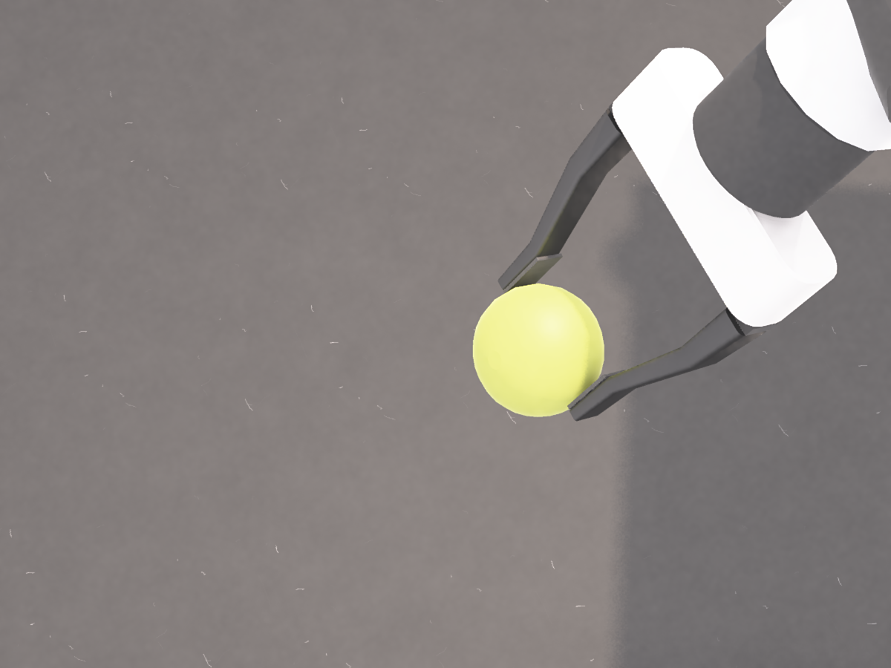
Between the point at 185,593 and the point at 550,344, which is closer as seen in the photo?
the point at 550,344

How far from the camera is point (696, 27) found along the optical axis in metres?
2.180

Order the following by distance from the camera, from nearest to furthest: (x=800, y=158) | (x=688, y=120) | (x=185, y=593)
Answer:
(x=800, y=158)
(x=688, y=120)
(x=185, y=593)

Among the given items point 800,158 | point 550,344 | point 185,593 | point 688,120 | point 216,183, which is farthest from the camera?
point 216,183

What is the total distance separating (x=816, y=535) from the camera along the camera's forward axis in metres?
1.831

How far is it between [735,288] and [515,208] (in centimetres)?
139.1

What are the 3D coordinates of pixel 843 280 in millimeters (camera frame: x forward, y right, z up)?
(1982, 480, 64)

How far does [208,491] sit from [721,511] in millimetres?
591

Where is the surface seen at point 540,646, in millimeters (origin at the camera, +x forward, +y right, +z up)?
(1795, 104, -342)

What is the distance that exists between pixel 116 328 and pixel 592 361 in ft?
4.404

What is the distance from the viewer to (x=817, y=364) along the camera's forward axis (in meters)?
1.931

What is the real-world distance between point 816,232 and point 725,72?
4.914 ft

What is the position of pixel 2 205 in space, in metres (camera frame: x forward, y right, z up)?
(2.130, -0.575, 0.167)

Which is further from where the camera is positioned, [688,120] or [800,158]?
[688,120]

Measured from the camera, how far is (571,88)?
2149 millimetres

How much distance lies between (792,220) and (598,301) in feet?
4.298

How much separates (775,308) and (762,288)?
0.040 ft

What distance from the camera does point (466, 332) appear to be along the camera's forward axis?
1.988 metres

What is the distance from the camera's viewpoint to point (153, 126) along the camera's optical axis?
2.172m

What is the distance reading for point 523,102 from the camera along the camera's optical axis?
214.4 centimetres

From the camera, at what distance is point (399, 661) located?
1799 mm

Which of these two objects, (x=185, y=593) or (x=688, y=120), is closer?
(x=688, y=120)

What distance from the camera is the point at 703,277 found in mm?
1999
